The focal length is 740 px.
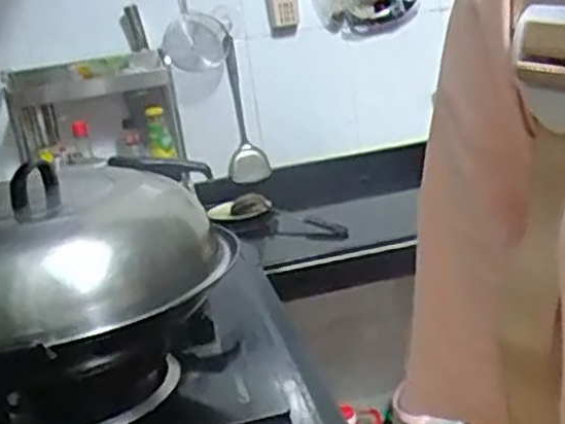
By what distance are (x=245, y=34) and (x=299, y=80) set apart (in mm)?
166

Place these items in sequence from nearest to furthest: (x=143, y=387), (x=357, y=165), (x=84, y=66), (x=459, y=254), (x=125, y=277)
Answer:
(x=459, y=254)
(x=125, y=277)
(x=143, y=387)
(x=84, y=66)
(x=357, y=165)

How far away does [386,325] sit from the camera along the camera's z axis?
2.017 m

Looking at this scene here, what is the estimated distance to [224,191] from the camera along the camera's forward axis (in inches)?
65.92

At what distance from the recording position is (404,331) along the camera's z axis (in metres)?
2.019

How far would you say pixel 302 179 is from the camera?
1711 mm

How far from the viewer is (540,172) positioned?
10.56 inches

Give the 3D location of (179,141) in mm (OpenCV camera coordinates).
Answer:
(-216, -148, 1561)

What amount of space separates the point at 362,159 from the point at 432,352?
1432 mm

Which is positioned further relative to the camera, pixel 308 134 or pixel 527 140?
pixel 308 134

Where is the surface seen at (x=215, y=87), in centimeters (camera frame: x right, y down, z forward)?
(-14.6, -27.0, 162.1)

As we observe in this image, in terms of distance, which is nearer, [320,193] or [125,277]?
[125,277]

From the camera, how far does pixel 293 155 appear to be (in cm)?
172.5

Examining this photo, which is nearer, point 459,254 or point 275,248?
point 459,254

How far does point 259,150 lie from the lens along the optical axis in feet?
5.604

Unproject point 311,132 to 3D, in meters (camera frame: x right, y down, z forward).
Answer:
(0.067, -0.186, 1.734)

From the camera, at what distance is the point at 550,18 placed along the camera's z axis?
24.5 cm

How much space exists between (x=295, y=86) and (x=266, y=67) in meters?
0.086

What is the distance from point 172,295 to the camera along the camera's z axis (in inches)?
30.85

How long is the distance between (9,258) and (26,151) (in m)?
0.745

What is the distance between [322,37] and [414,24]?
0.231 metres

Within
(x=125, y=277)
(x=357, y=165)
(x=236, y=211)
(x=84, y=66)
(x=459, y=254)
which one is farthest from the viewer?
(x=357, y=165)

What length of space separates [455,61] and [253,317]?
118.0cm
